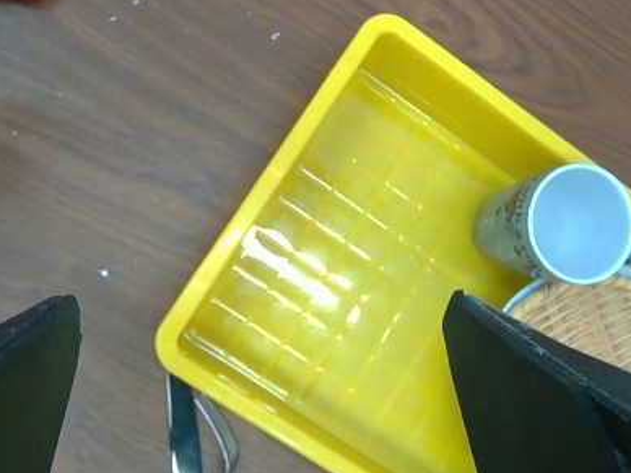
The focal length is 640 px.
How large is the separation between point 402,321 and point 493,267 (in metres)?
0.077

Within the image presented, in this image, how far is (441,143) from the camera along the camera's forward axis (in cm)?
45.9

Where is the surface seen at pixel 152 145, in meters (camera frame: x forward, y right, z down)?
(0.411, -0.107, -0.059)

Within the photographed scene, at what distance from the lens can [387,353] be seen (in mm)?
443

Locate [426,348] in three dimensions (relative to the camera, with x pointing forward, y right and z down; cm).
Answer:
(45.0, 7.6, 7.8)

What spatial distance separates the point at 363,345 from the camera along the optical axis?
44.0cm

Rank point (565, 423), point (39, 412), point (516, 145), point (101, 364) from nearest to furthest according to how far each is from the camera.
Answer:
point (565, 423)
point (39, 412)
point (101, 364)
point (516, 145)

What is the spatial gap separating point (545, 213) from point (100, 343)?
29.0 centimetres

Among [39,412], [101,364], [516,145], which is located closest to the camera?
[39,412]

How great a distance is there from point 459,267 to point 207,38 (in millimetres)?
234

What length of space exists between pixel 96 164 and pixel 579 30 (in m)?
0.365

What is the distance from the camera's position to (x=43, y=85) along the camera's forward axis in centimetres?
39.6

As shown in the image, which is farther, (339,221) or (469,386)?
(339,221)

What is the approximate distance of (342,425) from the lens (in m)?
0.433

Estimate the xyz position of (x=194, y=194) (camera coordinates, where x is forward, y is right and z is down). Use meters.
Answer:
(0.416, -0.080, -0.028)

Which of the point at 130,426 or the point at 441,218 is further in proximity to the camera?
the point at 441,218

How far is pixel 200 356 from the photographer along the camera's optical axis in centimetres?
38.3

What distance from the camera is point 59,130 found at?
39.7cm

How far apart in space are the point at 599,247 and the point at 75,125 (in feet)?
1.090

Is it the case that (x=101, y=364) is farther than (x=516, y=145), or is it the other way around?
(x=516, y=145)

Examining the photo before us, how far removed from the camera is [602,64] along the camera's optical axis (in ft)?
1.617

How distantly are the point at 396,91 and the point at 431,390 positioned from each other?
0.683ft

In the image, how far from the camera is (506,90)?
0.472 meters
